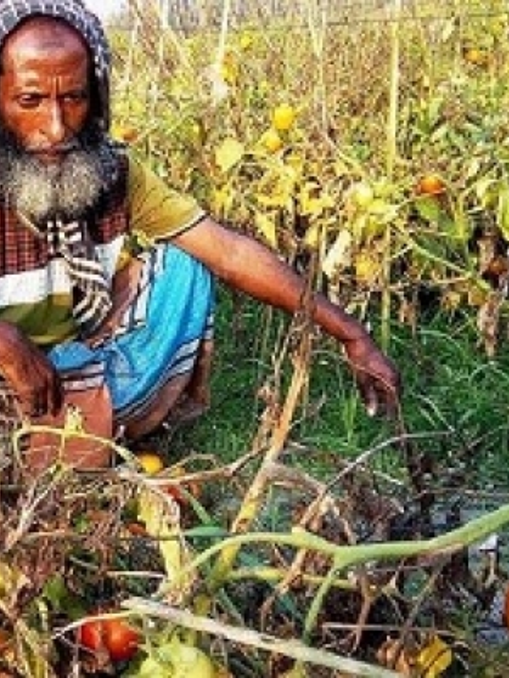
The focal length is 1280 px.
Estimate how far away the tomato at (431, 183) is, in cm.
235.0
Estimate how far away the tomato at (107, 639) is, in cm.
110.4
